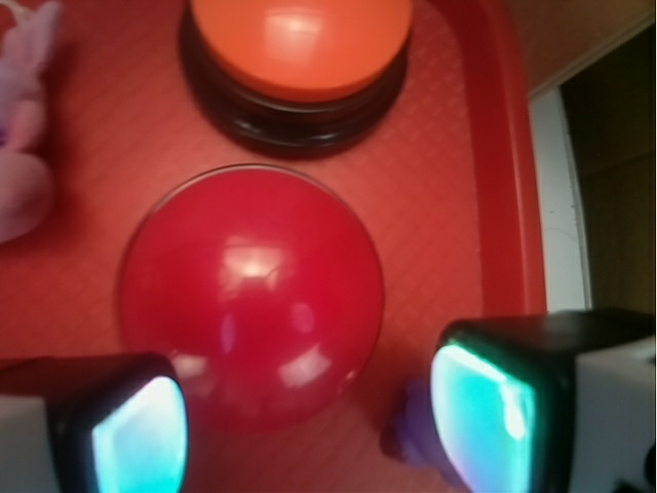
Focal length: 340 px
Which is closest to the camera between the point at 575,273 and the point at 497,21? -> point at 497,21
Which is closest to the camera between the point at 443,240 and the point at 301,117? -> point at 301,117
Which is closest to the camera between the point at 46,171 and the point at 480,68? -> point at 46,171
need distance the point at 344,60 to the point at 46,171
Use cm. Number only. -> 9.4
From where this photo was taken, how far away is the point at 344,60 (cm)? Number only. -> 10.0
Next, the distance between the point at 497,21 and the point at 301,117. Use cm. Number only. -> 9.8
